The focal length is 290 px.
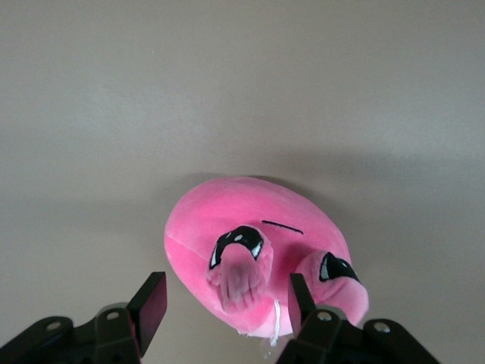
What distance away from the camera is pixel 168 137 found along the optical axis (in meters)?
0.341

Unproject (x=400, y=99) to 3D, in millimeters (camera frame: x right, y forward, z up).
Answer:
(177, 332, 98)

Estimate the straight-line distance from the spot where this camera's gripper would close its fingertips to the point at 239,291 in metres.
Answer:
0.036

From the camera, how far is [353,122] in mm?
337

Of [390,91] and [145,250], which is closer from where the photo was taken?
[390,91]

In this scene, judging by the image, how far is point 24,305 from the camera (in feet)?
1.235

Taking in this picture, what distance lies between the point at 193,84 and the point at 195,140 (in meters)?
0.063

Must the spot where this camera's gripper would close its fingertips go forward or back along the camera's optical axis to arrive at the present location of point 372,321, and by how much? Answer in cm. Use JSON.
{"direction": "back", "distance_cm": 5.6}

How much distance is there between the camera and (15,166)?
34.7cm

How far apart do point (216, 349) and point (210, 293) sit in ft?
0.649

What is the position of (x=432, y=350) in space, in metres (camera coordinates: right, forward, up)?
(0.247, 0.384, -0.218)

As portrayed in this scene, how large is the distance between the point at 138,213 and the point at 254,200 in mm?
175

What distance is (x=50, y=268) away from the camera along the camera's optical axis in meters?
0.368

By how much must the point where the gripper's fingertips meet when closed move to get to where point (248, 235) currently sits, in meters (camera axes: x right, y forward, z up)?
(0.013, 0.051, 0.026)

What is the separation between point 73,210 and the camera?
14.00 inches

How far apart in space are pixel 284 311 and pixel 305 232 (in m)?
0.066

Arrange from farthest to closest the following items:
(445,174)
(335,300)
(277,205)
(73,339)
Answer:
(445,174), (277,205), (335,300), (73,339)

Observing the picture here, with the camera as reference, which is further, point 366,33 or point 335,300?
point 366,33

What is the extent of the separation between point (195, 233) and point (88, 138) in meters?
0.195

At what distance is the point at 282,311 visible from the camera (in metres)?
0.237

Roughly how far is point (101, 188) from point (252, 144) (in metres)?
0.188

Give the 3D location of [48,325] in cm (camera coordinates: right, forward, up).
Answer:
(-6.9, 10.3, -5.0)

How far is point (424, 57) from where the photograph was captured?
12.79 inches

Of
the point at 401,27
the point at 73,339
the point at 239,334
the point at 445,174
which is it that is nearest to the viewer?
the point at 73,339

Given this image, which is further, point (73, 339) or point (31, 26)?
point (31, 26)

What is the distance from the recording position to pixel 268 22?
1.050 ft

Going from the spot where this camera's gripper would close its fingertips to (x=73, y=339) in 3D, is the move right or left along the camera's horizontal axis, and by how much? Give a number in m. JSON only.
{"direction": "left", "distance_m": 0.052}
